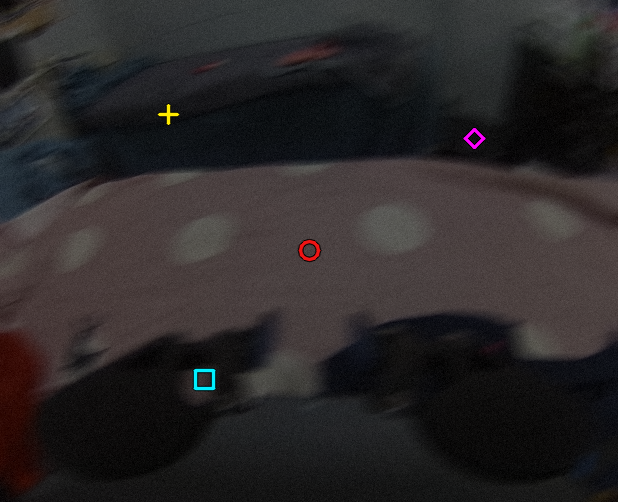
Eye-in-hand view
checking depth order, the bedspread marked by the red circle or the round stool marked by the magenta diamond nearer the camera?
bedspread
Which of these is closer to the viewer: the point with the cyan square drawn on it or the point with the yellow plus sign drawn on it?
point with the cyan square drawn on it
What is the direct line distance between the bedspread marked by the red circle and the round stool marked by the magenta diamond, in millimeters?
810
